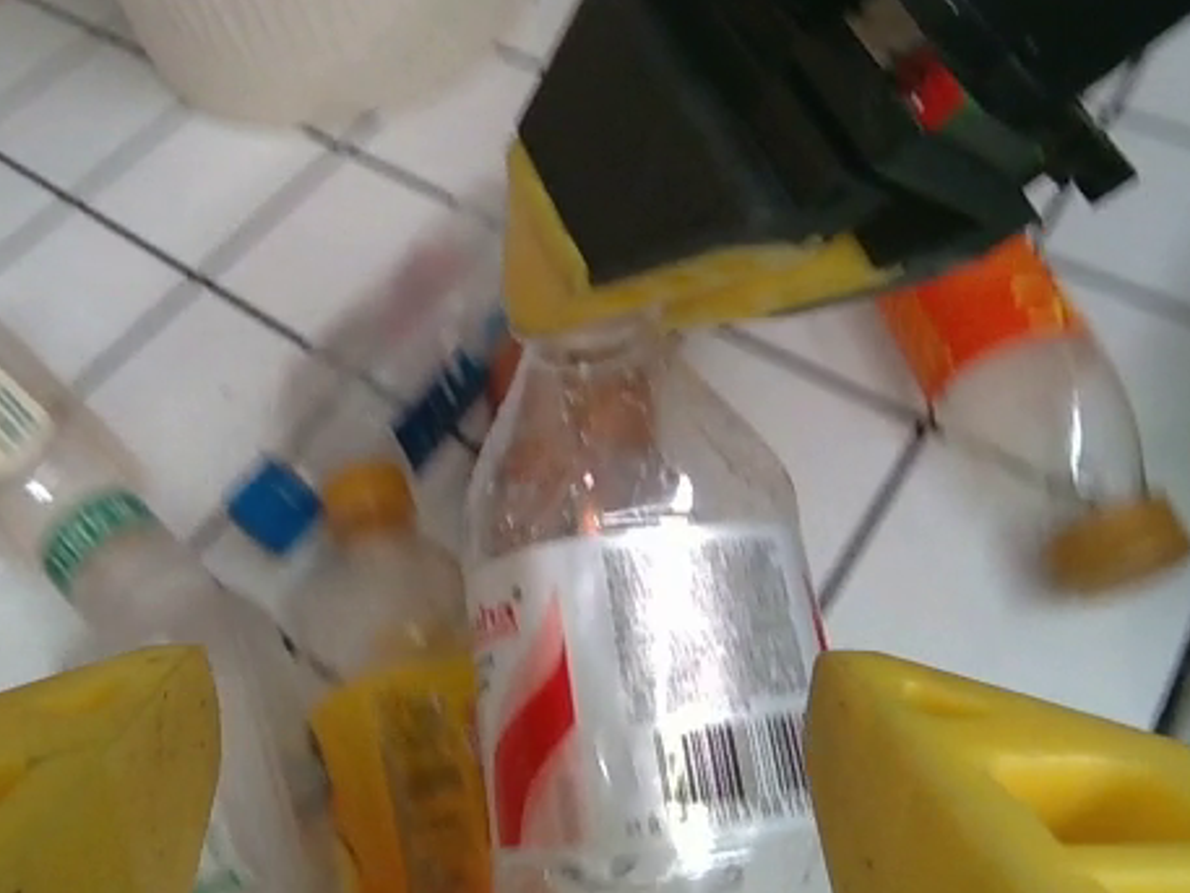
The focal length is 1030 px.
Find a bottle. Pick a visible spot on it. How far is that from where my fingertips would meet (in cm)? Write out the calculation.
Where the fingertips would meet: at (510, 698), depth ~ 9.4 cm
Bottle: at (647, 631), depth ~ 16.2 cm
Forward = object depth - fingertip depth = 16.2 - 9.4 = 6.8 cm
Right of the fingertips ~ 2.3 cm
Down from the fingertips ~ 1.4 cm
Total distance = sqrt(forward**2 + right**2 + down**2) = sqrt(6.8**2 + 2.3**2 + 1.4**2) = 7.3 cm
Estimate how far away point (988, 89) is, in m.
0.146
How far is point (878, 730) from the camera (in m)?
0.077
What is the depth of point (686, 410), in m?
0.188
